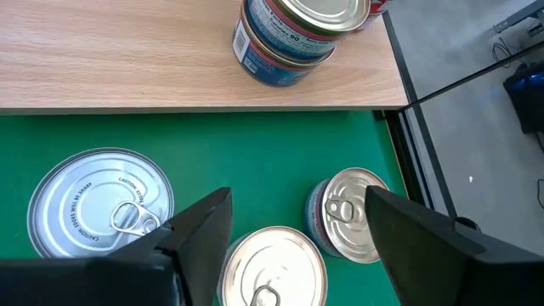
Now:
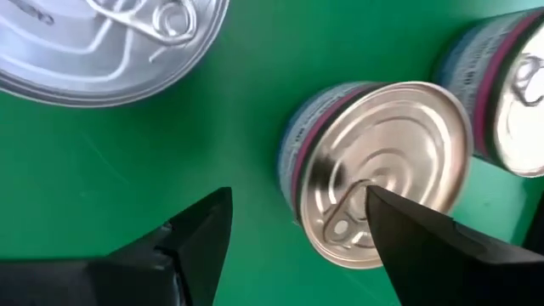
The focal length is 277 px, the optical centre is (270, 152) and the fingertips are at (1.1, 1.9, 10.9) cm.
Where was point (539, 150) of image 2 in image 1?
[366, 245]
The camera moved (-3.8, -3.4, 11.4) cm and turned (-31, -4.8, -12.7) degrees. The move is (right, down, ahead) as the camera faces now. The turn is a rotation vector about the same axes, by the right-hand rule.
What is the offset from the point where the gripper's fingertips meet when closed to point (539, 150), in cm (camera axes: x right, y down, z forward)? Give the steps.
Same point in image 1: (366, 245)
Lens distortion: small
Corrected for the turn = (366, 245) rotated by (31, 4.8, 12.7) degrees = (382, 114)
Disparity in x = 382 - 539 = -157 px
Pixels from centre = 382 - 270 = 112 px
Depth = (focal length * move right - pixels from centre * move ahead) / disparity = (277 * (-3.8) - 112 * 11.4) / (-157) = (-1052.6 - 1276.8) / (-157) = -2329.4 / (-157) = 14.8 cm
Right of the camera = (x - centre x) * depth / focal length = (539 - 270) * 14.8 / 277 = 14.4 cm
Down from the camera = (y - centre y) * depth / focal length = (150 - 152) * 14.8 / 277 = -0.1 cm
From the fingertips = (right, down, depth) - fingertips = (14.4, -0.1, 14.8) - (1.1, 1.9, 10.9) = (13.3, -2.0, 3.9) cm
Between the fingers? no
